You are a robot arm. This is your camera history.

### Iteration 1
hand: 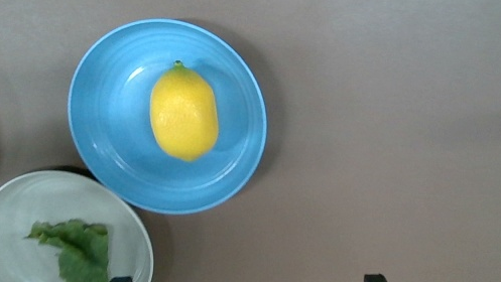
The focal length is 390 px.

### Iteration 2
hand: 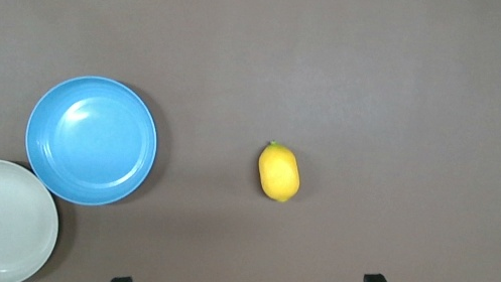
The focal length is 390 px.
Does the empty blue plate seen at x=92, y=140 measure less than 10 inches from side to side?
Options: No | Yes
Yes
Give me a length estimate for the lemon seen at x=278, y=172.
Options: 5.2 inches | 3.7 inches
3.7 inches
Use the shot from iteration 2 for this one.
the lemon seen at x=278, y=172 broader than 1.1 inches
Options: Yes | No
Yes
